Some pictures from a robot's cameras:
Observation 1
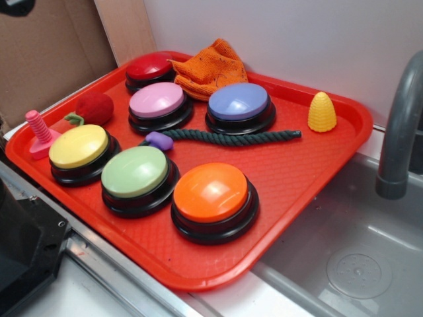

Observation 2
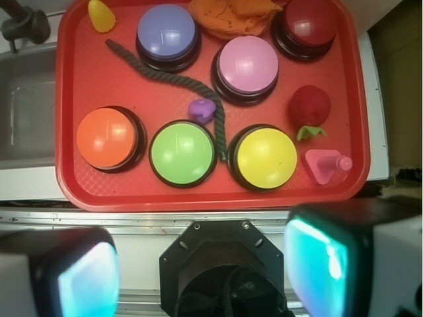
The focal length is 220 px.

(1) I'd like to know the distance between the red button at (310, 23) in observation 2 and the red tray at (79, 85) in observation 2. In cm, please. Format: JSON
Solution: {"estimate_cm": 31.1}
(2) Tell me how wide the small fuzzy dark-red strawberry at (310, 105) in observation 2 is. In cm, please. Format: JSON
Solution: {"estimate_cm": 4.8}
